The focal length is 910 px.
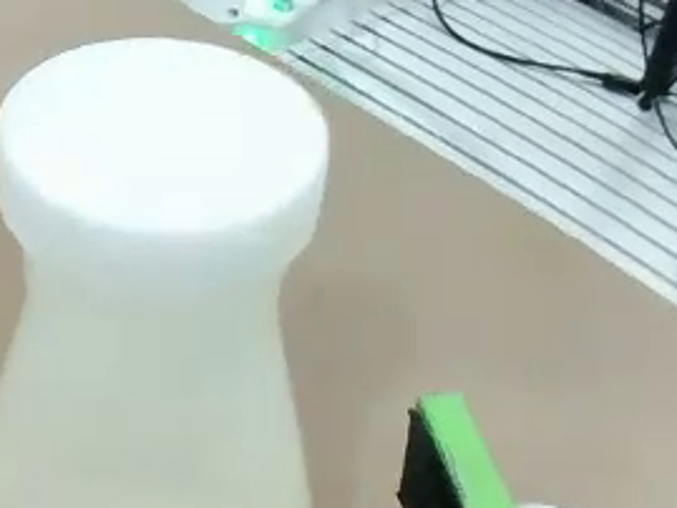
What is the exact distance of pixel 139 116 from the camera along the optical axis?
134mm

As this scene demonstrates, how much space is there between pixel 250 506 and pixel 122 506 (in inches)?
0.98

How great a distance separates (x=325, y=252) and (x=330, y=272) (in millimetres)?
11

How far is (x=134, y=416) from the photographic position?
142 mm

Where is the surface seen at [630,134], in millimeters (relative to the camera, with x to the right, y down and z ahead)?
(250, -96, 745)

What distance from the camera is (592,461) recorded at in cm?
31.8

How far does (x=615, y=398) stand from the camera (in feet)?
1.124

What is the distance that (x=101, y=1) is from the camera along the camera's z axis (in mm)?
492

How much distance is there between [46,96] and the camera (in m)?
0.134

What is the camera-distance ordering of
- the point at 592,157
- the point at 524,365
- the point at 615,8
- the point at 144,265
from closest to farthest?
the point at 144,265 → the point at 524,365 → the point at 592,157 → the point at 615,8

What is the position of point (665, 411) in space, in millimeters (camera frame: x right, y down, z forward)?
(130, 62, 341)

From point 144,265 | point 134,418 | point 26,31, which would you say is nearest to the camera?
point 144,265

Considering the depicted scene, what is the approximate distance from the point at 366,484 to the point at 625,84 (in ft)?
1.994

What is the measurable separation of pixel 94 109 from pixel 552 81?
2.315 feet

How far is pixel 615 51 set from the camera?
85.4 centimetres

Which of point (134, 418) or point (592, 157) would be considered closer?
point (134, 418)

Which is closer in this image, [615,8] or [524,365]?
[524,365]

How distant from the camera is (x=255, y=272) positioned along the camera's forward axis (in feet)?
0.428

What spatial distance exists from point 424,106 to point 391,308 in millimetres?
391

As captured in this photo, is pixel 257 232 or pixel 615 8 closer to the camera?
pixel 257 232

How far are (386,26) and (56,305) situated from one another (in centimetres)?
70.9

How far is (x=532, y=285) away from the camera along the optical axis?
38.1 centimetres

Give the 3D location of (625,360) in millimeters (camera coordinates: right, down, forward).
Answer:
(117, 44, 358)
